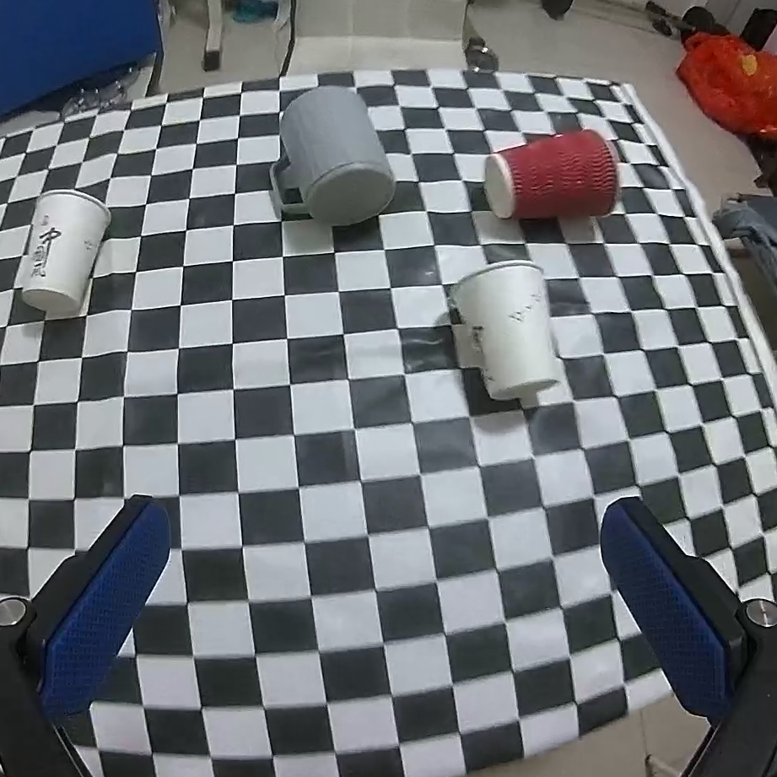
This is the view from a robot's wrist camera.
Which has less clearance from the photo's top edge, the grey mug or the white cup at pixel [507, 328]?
the grey mug
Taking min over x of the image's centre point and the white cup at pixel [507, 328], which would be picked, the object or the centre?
the centre
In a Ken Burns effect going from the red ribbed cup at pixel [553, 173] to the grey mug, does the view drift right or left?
left
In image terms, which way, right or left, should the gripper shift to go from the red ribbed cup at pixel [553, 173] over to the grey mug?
left
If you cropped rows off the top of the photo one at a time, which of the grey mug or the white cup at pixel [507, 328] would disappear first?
the grey mug
